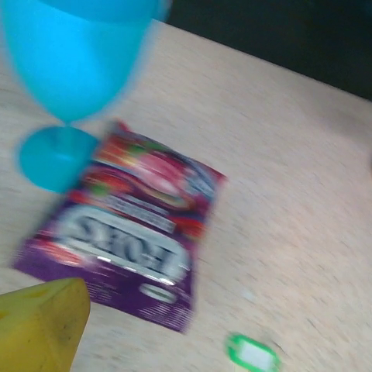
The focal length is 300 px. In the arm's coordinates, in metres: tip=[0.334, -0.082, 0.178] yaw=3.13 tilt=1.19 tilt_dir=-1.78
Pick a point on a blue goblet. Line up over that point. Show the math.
Blue goblet: at (72, 70)
Spot straight below the gripper: (122, 365)
Error right in the image ~ -0.079 m
Error up in the image ~ 0.114 m
Image right, in the arm's axes = (cos(yaw), sin(yaw)) = (cos(3.13), sin(3.13)) = (-1.000, 0.012)
Image up, in the arm's axes = (-sin(yaw), cos(yaw)) = (-0.012, -1.000)
Move = error right * image right + error up * image up = -0.079 * (-1.000, 0.012) + 0.114 * (-0.012, -1.000) = (0.078, -0.115) m
Target = tip + move = (0.334, -0.082) + (0.078, -0.115) = (0.412, -0.197) m
Distance to move = sqrt(0.078**2 + (-0.115)**2) = 0.139 m
Already lined up (within 0.02 m)? 0.139 >= 0.02, so no
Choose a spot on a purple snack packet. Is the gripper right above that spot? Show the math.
Purple snack packet: at (133, 225)
Spot straight below the gripper: (122, 365)
Error right in the image ~ -0.018 m, ignoring height (the point only appears right of the landing spot because of the viewpoint)
Error up in the image ~ 0.091 m
Image right, in the arm's axes = (cos(yaw), sin(yaw)) = (cos(3.13), sin(3.13)) = (-1.000, 0.012)
Image up, in the arm's axes = (-sin(yaw), cos(yaw)) = (-0.012, -1.000)
Move = error right * image right + error up * image up = -0.018 * (-1.000, 0.012) + 0.091 * (-0.012, -1.000) = (0.017, -0.091) m
Target = tip + move = (0.334, -0.082) + (0.017, -0.091) = (0.351, -0.173) m
Distance to move = sqrt(0.017**2 + (-0.091)**2) = 0.093 m
Lined up (within 0.02 m)? 0.093 >= 0.02, so no
